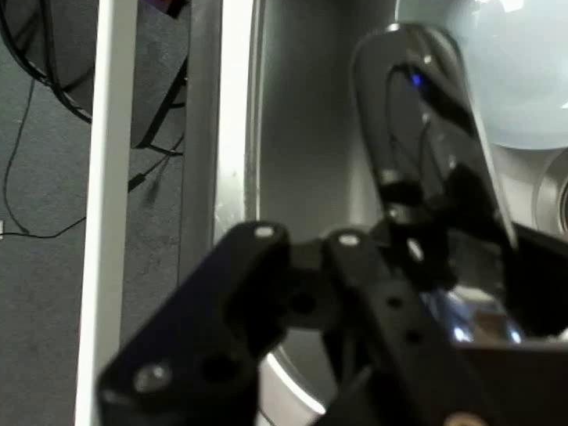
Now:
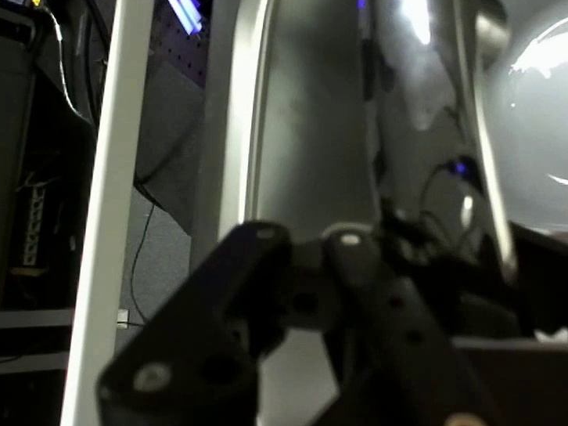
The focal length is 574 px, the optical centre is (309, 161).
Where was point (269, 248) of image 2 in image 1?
on the gripper
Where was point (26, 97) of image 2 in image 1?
out of view
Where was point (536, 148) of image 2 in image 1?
[489, 74]
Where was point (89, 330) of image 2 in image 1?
[101, 241]
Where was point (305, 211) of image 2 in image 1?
[293, 127]
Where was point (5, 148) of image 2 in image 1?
out of view
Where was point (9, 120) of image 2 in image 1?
out of view
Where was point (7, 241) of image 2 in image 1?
out of view
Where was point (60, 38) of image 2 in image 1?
out of view
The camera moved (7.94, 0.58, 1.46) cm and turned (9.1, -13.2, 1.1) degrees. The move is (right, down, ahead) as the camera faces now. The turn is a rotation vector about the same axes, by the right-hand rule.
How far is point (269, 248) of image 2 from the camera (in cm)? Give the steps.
In image 1: it moves with the camera, so can't triangulate
Estimated depth ≈ 12.1 cm
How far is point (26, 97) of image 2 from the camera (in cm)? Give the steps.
In image 1: out of view, so can't triangulate
Estimated depth ≈ 239.4 cm
